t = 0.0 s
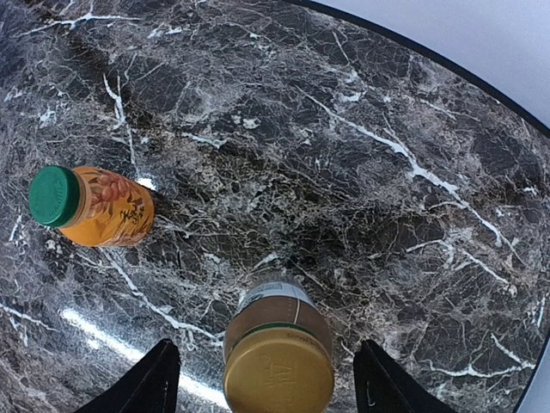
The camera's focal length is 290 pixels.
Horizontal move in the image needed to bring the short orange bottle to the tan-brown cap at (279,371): right.
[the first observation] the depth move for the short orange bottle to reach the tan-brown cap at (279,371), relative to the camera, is closer
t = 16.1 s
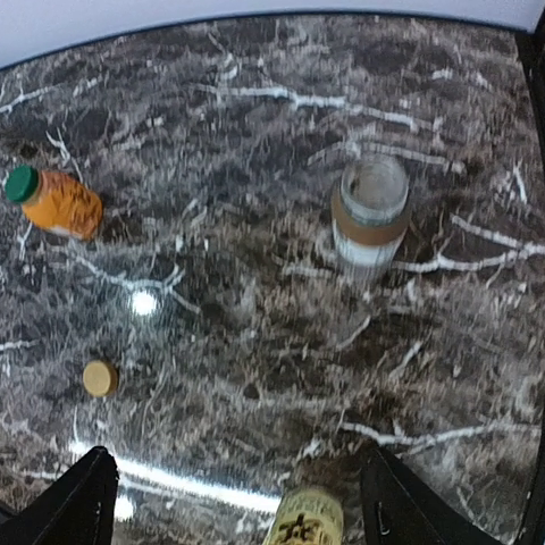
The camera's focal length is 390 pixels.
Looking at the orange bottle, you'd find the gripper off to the right in this shot.
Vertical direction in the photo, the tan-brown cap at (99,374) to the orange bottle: up.
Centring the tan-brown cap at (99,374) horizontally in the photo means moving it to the right.
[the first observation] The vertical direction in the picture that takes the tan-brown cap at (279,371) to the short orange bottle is up.
